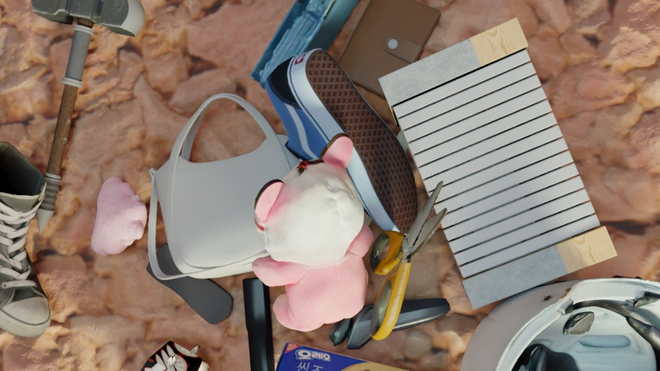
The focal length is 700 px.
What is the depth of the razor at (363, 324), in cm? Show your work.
Opposite edges: (331, 342), (444, 299)
Real span across the view ≈ 14.1 cm
Span in pixels = √((444 − 331)² + (342 − 299)²) = 121 px
Distance from the camera = focal length × real span / span in pixels = 700 × 14.1 / 121 = 81.6 cm
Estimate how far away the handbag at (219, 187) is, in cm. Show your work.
Opposite edges: (222, 93), (222, 277)
Real span across the view ≈ 22.0 cm
Span in pixels = 277 − 93 = 184 px
Distance from the camera = focal length × real span / span in pixels = 700 × 22.0 / 184 = 83.7 cm
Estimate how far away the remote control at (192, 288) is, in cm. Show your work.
Opposite edges: (156, 254), (231, 312)
Real span across the view ≈ 11.8 cm
Span in pixels = √((231 − 156)² + (312 − 254)²) = 95 px
Distance from the camera = focal length × real span / span in pixels = 700 × 11.8 / 95 = 86.9 cm
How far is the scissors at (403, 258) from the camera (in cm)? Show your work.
Opposite edges: (440, 182), (371, 337)
Real span across the view ≈ 17.4 cm
Span in pixels = √((440 − 371)² + (337 − 182)²) = 170 px
Distance from the camera = focal length × real span / span in pixels = 700 × 17.4 / 170 = 71.6 cm
